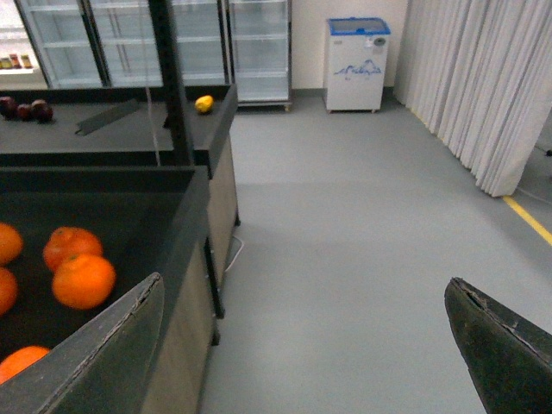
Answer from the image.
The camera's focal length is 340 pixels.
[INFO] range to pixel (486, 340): 3 in.
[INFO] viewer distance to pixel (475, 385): 3 in.
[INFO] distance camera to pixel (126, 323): 3 in.
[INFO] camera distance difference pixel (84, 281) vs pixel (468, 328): 19 in.
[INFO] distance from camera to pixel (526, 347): 3 in.
